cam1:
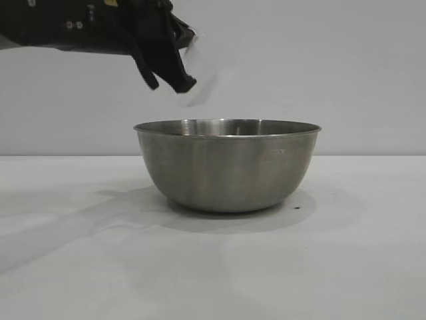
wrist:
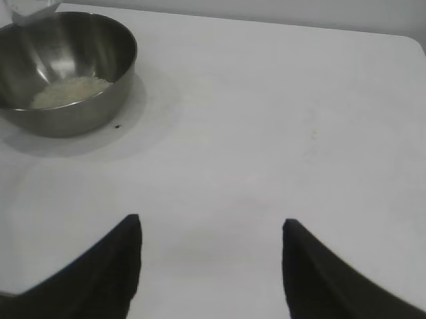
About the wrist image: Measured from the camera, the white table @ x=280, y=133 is 42.2 cm away.
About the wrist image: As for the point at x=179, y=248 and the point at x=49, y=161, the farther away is the point at x=49, y=161.
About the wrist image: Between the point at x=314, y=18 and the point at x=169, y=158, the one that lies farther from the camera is the point at x=314, y=18.
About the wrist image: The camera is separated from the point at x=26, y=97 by 44.1 cm.
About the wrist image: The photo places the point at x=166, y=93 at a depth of 46.6 cm.
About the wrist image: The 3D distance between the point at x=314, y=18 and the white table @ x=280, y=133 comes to 26.2 cm.
